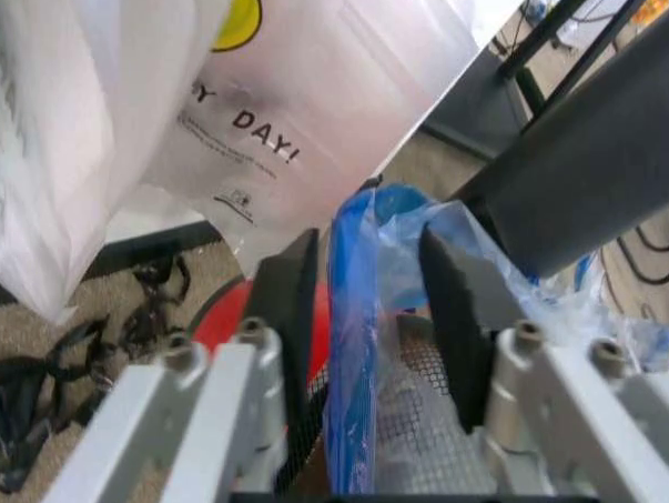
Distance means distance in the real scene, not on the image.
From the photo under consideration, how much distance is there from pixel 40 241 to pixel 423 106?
0.24 m

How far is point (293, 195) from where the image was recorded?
322mm

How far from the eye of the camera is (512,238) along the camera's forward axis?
701 mm

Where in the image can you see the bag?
(358, 321)

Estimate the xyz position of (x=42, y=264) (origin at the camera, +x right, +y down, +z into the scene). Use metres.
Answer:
(-0.164, 0.006, 0.206)

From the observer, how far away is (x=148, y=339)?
1.535 ft

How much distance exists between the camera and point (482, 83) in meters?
1.23

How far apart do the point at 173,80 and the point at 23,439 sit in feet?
1.34

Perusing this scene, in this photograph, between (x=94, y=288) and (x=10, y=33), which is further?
(x=94, y=288)

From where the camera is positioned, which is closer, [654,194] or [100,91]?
[100,91]

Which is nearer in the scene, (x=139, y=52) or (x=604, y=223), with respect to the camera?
(x=139, y=52)

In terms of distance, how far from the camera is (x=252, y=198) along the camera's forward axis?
1.091ft

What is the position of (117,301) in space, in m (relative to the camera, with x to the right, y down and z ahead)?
(-0.276, 0.048, 0.462)

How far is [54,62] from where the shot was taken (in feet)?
0.44

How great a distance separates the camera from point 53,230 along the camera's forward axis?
0.19 metres

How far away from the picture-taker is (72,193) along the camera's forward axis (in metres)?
0.17

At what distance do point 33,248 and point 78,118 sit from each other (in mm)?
110

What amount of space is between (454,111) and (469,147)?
91 millimetres
